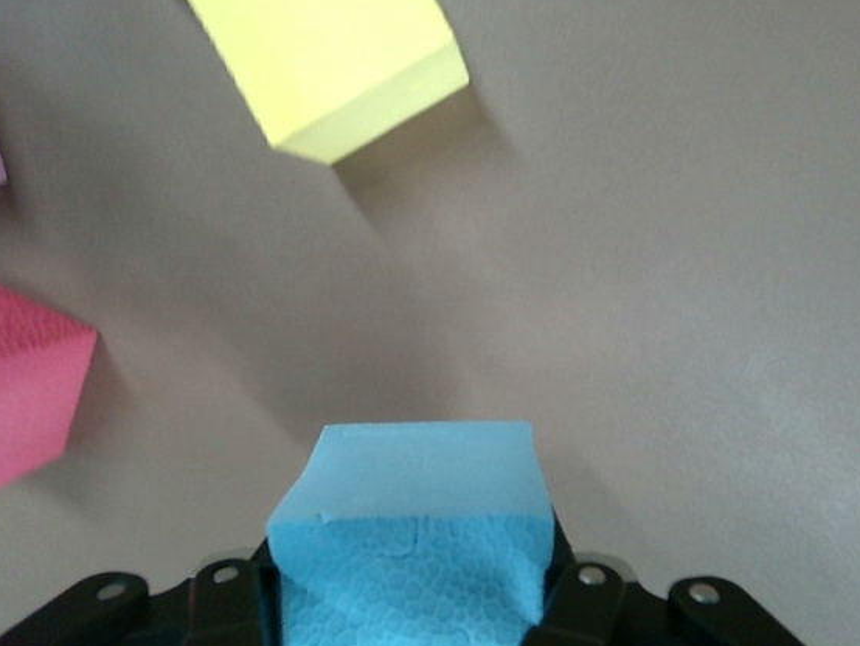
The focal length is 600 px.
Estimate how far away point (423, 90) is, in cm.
20.1
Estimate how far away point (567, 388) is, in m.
0.238
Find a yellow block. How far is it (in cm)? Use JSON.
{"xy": [329, 31], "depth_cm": 16.7}
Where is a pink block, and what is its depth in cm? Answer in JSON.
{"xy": [27, 353], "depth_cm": 21.7}
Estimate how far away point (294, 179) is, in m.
0.235
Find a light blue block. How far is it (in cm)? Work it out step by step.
Pixel: (410, 536)
Endpoints: (272, 551), (551, 551)
Size in pixels = 551 − 272 = 279 px
Physical size ≈ 5.4 cm
Depth = focal length × physical size / size in pixels = 600 × 5.4 / 279 = 11.6 cm
